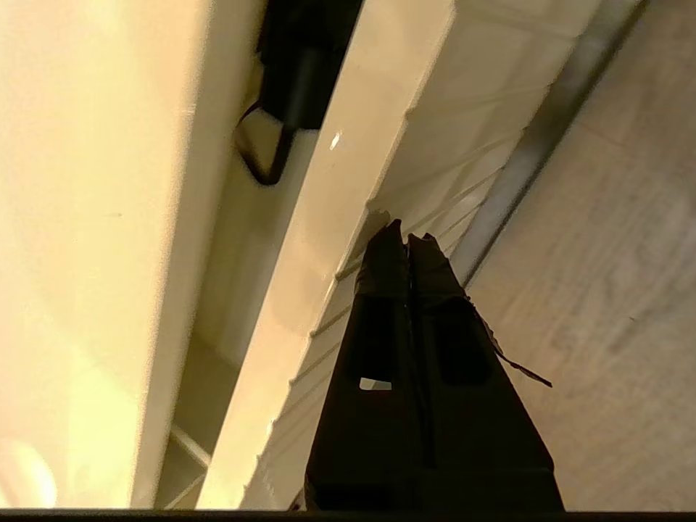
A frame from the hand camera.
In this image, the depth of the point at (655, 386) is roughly 19.9in.
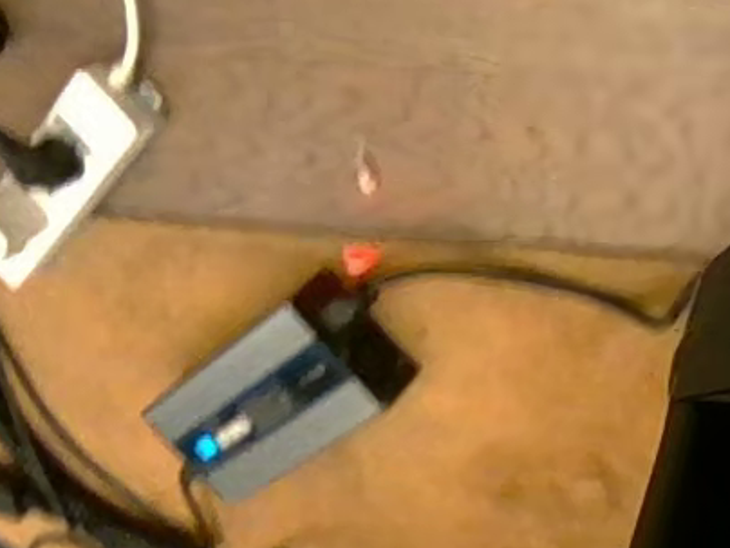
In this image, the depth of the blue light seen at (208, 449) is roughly 38.6in.
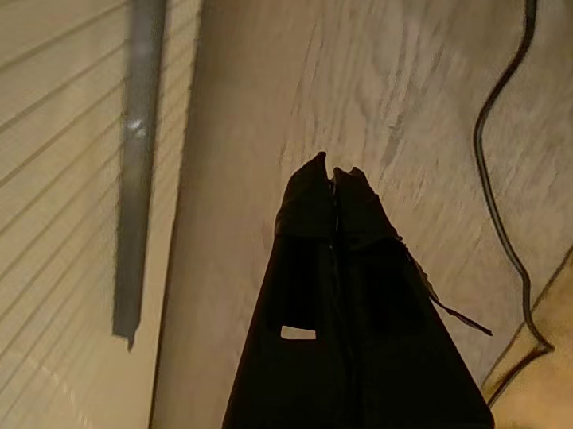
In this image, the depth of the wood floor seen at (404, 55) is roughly 20.9in.
